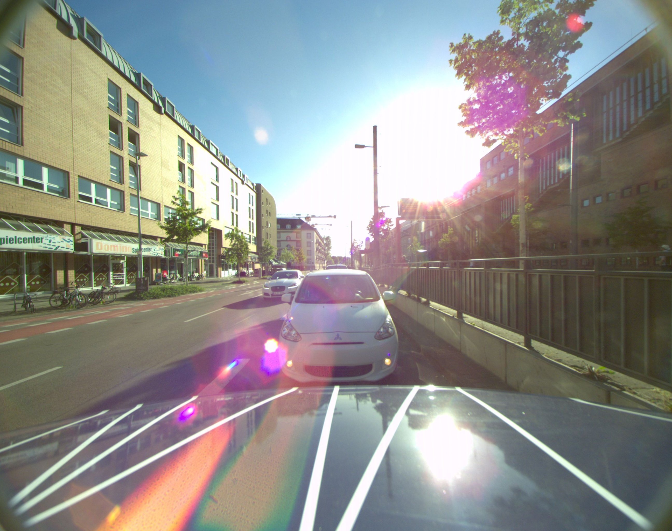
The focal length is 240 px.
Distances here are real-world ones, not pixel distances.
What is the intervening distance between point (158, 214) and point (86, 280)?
8.53m

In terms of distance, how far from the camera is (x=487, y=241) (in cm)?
4322

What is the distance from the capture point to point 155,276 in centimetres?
2310

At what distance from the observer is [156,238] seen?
2289 cm

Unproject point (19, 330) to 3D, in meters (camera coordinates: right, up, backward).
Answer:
(-10.14, -1.97, -7.52)

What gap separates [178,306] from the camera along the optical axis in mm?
11430

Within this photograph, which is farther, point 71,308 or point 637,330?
point 71,308

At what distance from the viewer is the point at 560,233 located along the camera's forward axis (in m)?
28.6

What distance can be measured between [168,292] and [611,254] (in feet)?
128

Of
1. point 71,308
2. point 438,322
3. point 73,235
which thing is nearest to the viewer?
point 438,322

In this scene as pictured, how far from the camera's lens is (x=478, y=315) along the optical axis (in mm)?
3368

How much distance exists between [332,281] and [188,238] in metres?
18.0

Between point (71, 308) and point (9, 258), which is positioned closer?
point (71, 308)

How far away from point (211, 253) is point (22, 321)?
26582 mm

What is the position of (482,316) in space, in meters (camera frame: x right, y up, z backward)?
(2.00, -0.66, -3.25)

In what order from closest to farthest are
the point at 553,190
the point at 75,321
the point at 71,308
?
the point at 75,321 < the point at 71,308 < the point at 553,190

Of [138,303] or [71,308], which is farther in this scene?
[138,303]

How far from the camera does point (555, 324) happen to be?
2.16 m

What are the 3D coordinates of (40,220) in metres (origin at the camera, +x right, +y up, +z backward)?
(-17.92, 2.87, -14.25)

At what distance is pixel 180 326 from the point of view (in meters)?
7.25

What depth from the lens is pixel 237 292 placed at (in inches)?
688

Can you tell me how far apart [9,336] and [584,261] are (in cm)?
4146

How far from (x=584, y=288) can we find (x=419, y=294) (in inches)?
447
